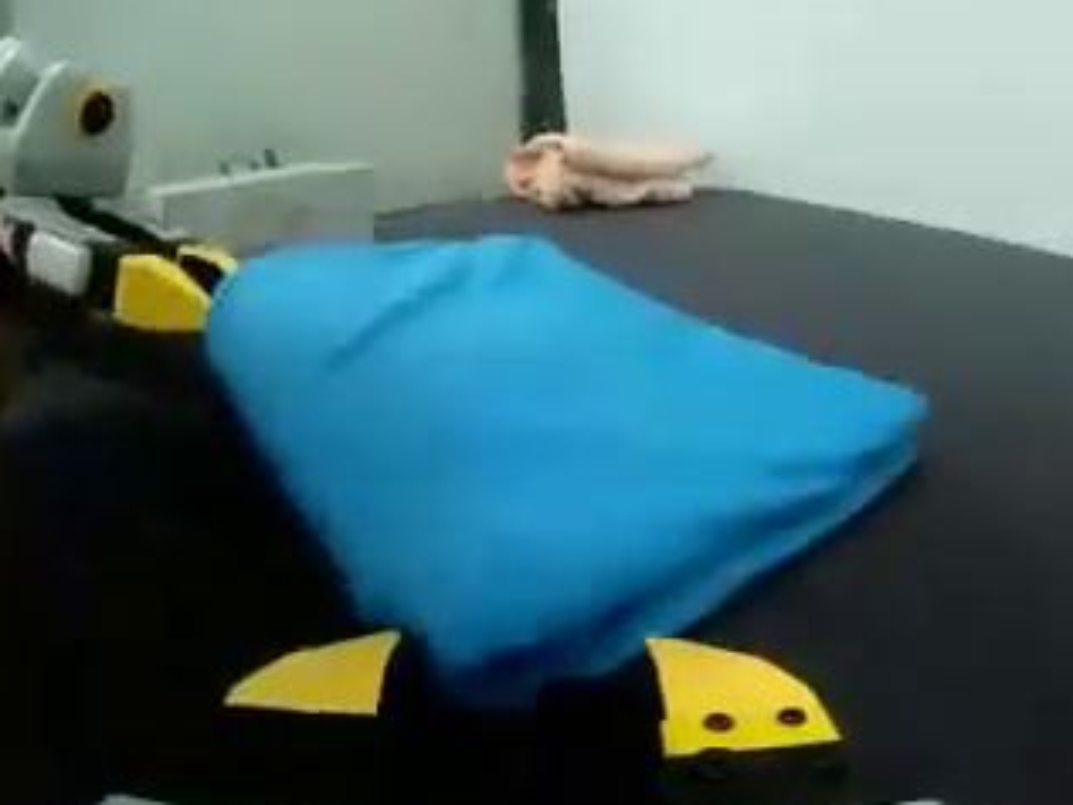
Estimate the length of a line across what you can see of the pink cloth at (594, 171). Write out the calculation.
Real size ~ 21.3 cm
Edges: (507, 171), (704, 171)
Size in the image = 704 - 507 = 197 px
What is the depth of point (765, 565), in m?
0.15
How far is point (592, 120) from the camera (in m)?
0.99
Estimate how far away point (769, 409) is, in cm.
19.3
